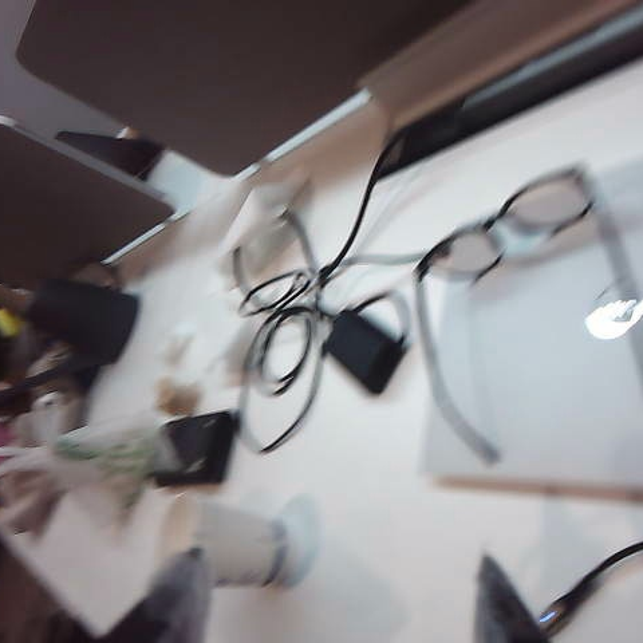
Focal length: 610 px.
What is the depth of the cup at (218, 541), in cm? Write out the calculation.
True size ≈ 10.8 cm
Opposite edges: (162, 523), (282, 563)
Size in the image = √((282 − 162)² + (563 − 523)²) = 126 px
Depth = focal length × true size ÷ size in the image = 610 × 10.8 ÷ 126 = 52.3 cm
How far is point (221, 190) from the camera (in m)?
1.08
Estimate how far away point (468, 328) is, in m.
0.43
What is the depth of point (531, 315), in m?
0.39
